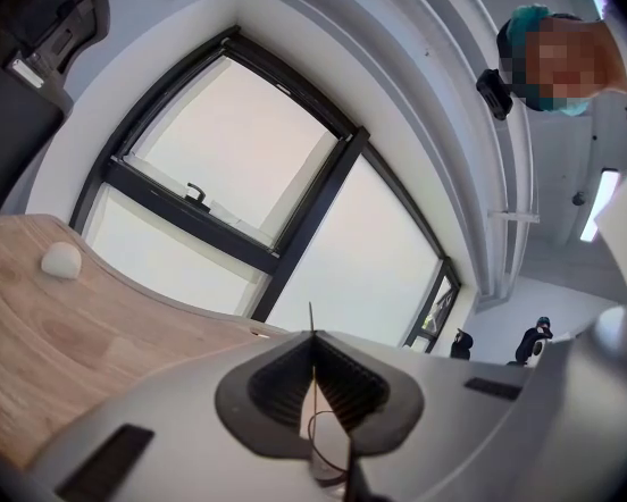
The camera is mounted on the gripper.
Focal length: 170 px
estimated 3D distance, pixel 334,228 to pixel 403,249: 722 mm.
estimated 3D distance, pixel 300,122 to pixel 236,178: 431 mm.
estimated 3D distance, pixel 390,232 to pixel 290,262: 818 mm.
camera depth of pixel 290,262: 742 mm.
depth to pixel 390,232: 1186 mm.
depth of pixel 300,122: 730 mm.
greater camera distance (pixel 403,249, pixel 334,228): Pixel 403,249.
